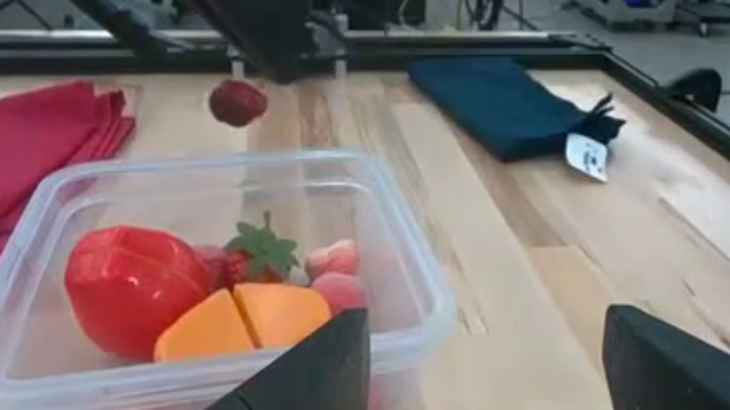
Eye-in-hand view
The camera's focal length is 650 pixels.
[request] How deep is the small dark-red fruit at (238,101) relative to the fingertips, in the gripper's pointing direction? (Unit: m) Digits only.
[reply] 0.181
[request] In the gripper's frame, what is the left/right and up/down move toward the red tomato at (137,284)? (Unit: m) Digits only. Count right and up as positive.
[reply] (-0.137, -0.071)
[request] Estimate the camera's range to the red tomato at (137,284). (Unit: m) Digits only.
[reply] 0.284
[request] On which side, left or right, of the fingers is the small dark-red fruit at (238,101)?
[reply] left
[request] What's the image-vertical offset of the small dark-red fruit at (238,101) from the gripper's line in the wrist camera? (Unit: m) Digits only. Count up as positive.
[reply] 0.005
